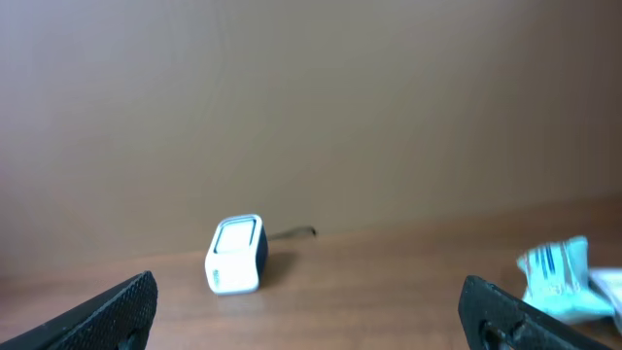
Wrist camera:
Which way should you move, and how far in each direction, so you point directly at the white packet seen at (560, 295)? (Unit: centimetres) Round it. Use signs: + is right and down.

26, 17

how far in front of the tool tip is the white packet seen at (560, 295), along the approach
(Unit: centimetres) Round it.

17

